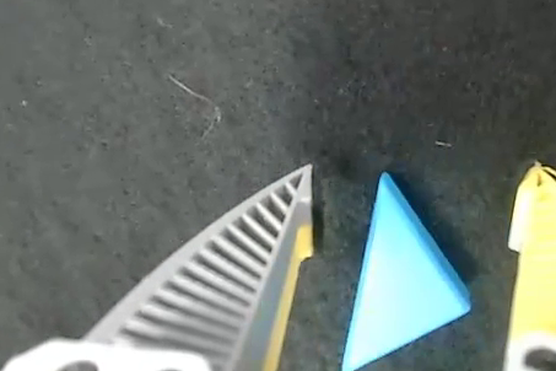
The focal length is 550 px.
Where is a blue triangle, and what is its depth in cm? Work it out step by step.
Position in the image: (413, 294)
Edges: (361, 272), (467, 294)
Size in the image = √((467 - 361)² + (294 - 272)²) = 108 px
True size ≈ 2.4 cm
Depth = focal length · true size / size in the image = 550 · 2.4 / 108 = 12.2 cm
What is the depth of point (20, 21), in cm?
13.2
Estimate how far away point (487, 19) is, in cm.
11.3
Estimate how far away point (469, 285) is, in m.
0.127
